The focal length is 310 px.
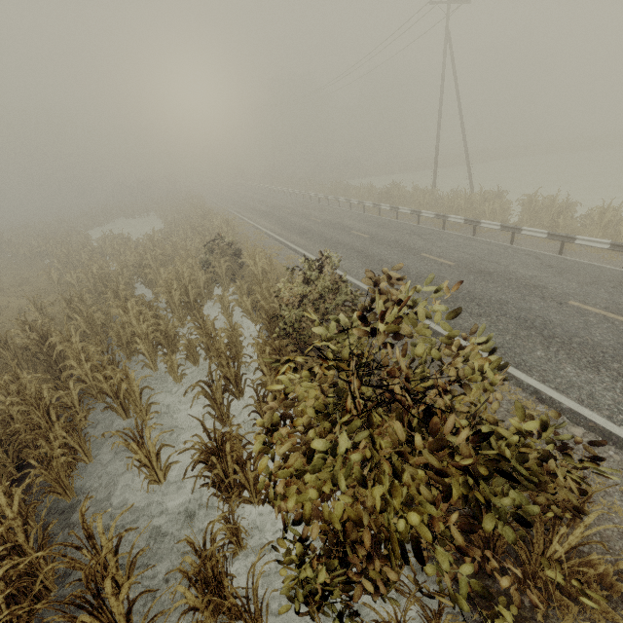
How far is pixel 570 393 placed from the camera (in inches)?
237

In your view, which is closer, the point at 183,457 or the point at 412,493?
the point at 412,493

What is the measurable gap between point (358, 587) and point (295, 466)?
1.45 metres

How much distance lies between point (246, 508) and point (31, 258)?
24.1 meters

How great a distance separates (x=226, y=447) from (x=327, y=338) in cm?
260

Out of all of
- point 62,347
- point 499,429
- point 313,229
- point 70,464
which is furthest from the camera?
point 313,229

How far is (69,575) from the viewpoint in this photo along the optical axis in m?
4.70

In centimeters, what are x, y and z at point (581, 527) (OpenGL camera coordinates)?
(264, -210, -304)

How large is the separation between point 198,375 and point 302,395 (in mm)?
6743

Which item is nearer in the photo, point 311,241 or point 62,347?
point 62,347

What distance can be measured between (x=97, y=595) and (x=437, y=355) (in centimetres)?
435

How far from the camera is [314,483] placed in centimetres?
299

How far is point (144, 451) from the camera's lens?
5348 millimetres

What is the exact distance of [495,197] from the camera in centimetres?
1931

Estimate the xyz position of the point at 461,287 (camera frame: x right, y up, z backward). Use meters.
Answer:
(4.97, 0.79, -10.30)

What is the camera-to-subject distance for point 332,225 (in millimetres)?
20266

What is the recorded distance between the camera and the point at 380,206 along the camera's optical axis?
21391mm

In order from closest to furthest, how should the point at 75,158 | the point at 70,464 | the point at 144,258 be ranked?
the point at 70,464 < the point at 144,258 < the point at 75,158

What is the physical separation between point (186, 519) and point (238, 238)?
18104 millimetres

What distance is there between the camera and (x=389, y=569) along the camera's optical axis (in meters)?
3.29

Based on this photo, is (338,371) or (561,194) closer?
(338,371)

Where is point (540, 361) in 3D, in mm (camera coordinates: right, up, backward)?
(5048, -1104, -6859)

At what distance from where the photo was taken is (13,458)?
6242 millimetres
